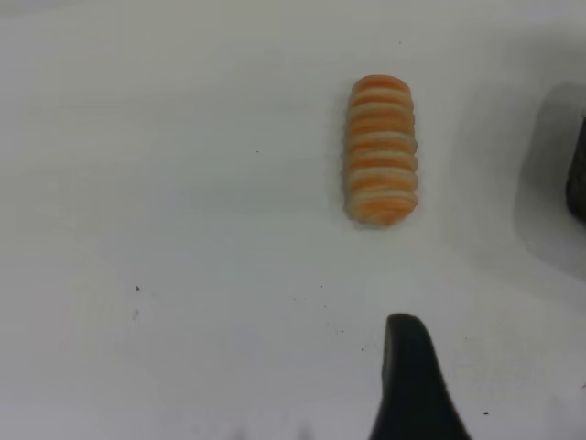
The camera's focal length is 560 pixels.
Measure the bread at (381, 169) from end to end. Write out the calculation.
Real size ≈ 14.3 cm
Edges: (381, 75), (381, 225)
Size in pixels = 225 − 75 = 150 px
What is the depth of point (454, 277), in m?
0.489
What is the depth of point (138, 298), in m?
0.467
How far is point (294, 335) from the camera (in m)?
0.463
